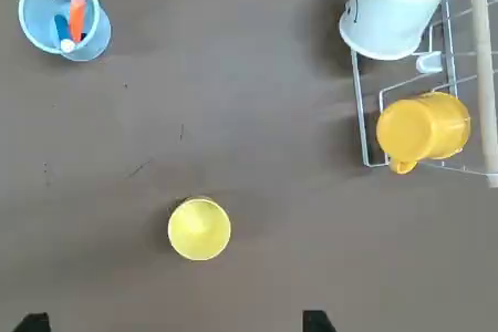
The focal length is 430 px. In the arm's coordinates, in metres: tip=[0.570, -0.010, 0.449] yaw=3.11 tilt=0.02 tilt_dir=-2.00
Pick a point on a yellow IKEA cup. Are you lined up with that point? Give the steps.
Yellow IKEA cup: pixel (425, 127)
Spot straight below the gripper: (196, 172)
Error right in the picture ≈ 0.233 m
Error up in the picture ≈ 0.060 m
Picture right, in the arm's axes = (cos(yaw), sin(yaw)) = (cos(3.11), sin(3.11)) = (-1.000, 0.032)
Picture up, in the arm's axes = (-sin(yaw), cos(yaw)) = (-0.032, -1.000)
Move = error right × picture right + error up × picture up = 0.233 × (-1.000, 0.032) + 0.060 × (-0.032, -1.000) = (-0.235, -0.053) m
Goal = tip + move = (0.570, -0.010) + (-0.235, -0.053) = (0.335, -0.063) m
Distance to move = √((-0.235)² + (-0.053)²) = 0.241 m
Lined up (within 0.02 m)? 0.241 ≥ 0.02, so no
